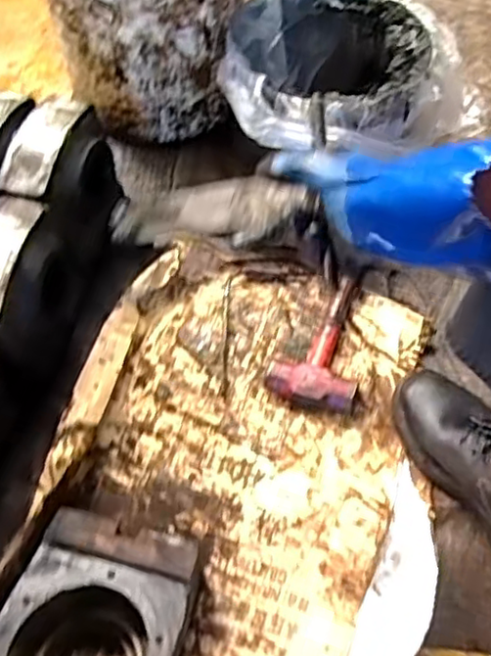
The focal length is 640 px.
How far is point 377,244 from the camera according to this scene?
1.468 ft

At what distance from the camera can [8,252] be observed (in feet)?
2.234

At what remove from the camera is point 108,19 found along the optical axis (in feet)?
2.567

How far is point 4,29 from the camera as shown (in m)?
1.098

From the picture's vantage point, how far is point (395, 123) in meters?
0.791

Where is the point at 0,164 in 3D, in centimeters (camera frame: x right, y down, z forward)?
(-27.6, -18.8, 74.8)

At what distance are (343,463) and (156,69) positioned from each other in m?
0.557

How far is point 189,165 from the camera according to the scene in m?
0.948

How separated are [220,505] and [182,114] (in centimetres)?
54.0

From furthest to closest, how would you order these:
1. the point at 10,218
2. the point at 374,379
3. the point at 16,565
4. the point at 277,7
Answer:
the point at 277,7
the point at 374,379
the point at 10,218
the point at 16,565

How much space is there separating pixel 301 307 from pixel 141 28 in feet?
1.321

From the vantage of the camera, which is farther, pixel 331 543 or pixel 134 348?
pixel 134 348

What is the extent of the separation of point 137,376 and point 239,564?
246 mm

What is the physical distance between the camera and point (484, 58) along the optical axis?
1.047m

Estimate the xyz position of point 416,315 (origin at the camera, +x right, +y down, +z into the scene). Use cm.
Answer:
(21.9, -1.7, 80.8)

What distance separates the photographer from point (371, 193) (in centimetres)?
42.8

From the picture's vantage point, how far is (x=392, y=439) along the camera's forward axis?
75.1 centimetres

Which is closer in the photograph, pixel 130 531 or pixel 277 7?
pixel 130 531

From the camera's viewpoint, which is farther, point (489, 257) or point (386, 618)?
point (386, 618)

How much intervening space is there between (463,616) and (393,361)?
0.285 m

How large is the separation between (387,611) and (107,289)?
1.661ft

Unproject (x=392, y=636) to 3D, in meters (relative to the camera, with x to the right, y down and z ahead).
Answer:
(0.144, 0.296, 0.633)

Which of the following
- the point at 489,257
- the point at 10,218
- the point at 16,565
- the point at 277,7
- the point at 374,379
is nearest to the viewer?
the point at 489,257
